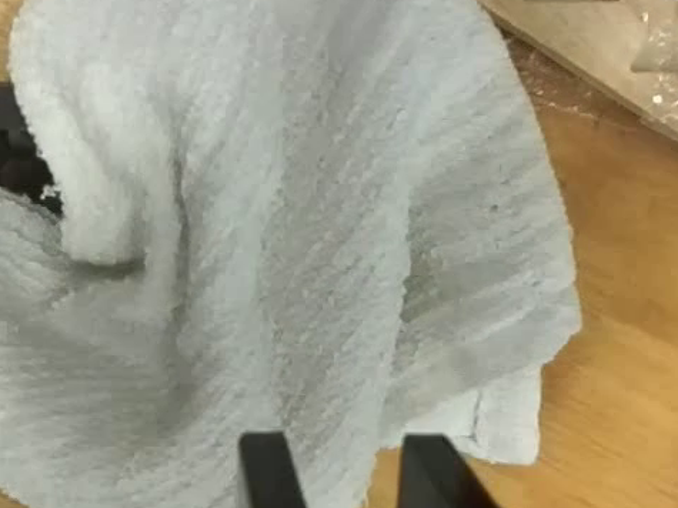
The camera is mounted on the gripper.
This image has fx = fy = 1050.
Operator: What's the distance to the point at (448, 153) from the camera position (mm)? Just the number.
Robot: 251
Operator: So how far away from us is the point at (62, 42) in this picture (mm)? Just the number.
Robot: 229
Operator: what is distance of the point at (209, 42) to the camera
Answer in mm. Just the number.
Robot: 234
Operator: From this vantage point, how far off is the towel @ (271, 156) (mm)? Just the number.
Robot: 240
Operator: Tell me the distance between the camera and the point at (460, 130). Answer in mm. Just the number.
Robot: 250
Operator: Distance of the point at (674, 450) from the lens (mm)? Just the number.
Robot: 459
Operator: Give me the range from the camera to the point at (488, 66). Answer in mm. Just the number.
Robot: 249
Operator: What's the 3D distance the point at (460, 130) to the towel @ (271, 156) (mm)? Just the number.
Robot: 43
